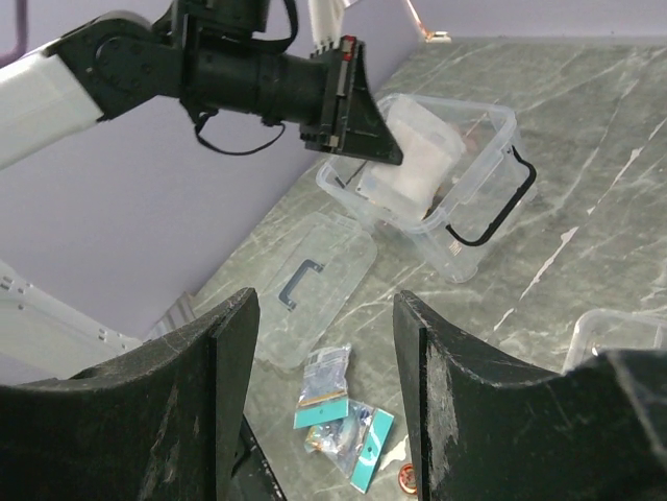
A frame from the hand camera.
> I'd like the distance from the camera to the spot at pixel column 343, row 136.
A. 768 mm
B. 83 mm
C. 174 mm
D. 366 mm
D. 366 mm
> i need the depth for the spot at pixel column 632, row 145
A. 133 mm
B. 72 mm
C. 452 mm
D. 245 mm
C. 452 mm
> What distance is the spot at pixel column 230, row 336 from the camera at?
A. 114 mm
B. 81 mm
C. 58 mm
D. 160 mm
A. 114 mm
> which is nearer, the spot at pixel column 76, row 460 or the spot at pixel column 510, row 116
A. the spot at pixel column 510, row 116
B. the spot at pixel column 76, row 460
B. the spot at pixel column 76, row 460
